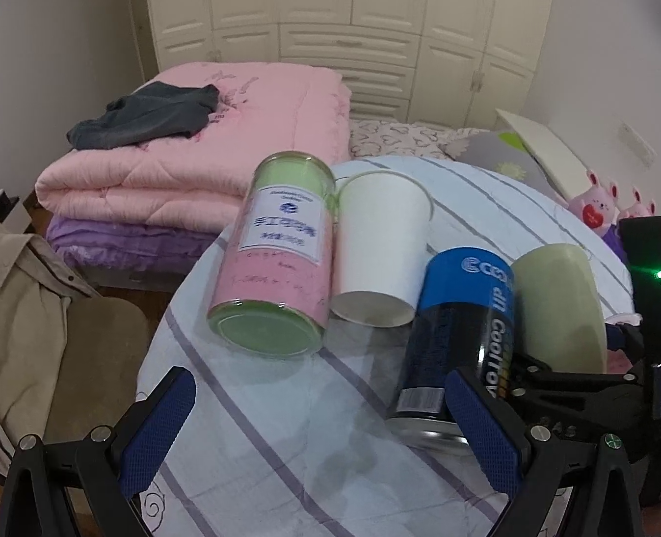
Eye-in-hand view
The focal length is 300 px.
camera proximity the point at (202, 72) vs the point at (235, 119) = The point at (235, 119)
the point at (417, 384) distance from lens = 5 inches
the point at (537, 305) distance to camera = 7 inches
the point at (537, 305) to the point at (417, 384) dist = 4 inches
shallower of the point at (235, 195) and the point at (401, 54) = The point at (235, 195)
the point at (393, 180) camera range = 8 inches
